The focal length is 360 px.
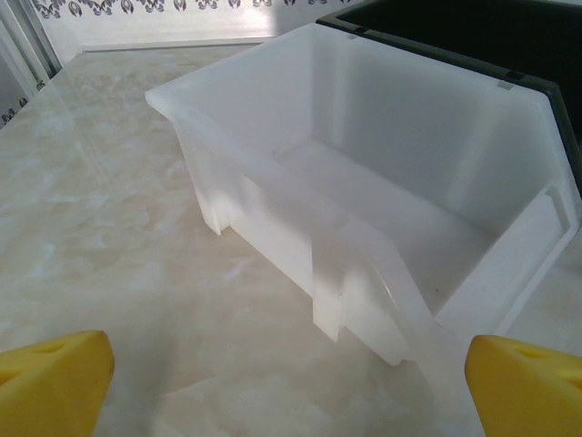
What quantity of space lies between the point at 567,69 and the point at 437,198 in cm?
12.8

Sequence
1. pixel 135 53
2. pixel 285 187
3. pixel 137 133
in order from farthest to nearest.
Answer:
pixel 135 53 → pixel 137 133 → pixel 285 187

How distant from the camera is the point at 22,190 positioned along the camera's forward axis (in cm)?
25.3

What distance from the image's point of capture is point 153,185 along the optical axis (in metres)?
0.248

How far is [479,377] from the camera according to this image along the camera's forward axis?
0.290 ft

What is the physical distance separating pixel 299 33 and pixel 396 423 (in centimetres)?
21.1

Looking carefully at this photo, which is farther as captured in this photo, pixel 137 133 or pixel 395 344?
pixel 137 133

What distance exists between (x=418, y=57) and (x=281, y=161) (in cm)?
11.1

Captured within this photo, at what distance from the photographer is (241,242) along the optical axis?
0.209 metres

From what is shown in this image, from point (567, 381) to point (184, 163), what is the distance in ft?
0.803

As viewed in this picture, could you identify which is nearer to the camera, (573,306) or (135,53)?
(573,306)

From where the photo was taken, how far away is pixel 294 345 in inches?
6.51

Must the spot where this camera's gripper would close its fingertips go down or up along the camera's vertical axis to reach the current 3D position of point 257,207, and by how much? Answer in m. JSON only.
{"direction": "up", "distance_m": 0.041}

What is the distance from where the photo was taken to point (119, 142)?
28.7cm

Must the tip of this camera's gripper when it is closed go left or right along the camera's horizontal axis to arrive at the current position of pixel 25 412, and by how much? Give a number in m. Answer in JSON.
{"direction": "left", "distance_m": 0.049}

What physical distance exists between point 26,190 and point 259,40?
29.0 centimetres

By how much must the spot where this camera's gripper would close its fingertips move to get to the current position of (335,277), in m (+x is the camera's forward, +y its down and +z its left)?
(0.042, -0.013, -0.018)

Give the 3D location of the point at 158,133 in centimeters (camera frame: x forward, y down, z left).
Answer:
(29.2, -7.2, 10.4)

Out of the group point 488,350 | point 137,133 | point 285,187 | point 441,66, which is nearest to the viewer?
point 488,350

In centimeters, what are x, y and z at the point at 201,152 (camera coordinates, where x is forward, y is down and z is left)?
(16.8, -3.2, 3.9)

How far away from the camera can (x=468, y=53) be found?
0.865 ft

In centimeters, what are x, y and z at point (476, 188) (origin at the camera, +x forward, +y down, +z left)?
(18.9, -1.7, -10.2)

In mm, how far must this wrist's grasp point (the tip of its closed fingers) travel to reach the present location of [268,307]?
87

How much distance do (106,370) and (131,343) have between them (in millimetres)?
84

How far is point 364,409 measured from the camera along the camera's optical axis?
0.477ft

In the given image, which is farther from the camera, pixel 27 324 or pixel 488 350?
pixel 27 324

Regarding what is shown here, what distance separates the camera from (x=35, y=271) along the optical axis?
203 millimetres
